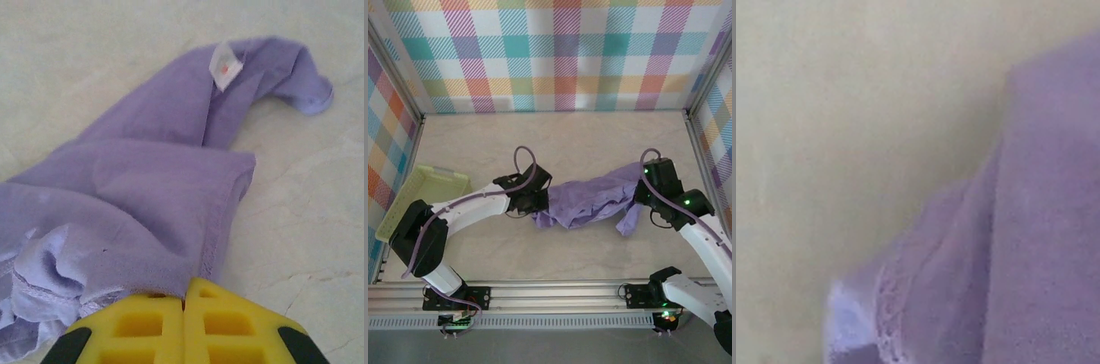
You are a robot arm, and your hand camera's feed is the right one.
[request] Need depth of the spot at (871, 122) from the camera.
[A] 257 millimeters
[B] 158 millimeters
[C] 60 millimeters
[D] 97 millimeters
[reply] [B] 158 millimeters
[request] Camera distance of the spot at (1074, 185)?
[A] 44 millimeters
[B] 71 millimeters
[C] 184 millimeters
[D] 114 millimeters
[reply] [D] 114 millimeters
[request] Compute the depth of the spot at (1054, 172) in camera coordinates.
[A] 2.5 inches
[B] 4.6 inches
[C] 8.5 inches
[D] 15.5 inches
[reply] [B] 4.6 inches
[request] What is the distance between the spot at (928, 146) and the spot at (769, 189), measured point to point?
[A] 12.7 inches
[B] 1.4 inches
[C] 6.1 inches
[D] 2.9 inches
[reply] [B] 1.4 inches
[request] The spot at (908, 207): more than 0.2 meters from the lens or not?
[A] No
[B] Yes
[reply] [A] No
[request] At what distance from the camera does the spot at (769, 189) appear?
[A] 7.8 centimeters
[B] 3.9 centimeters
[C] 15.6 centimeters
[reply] [C] 15.6 centimeters
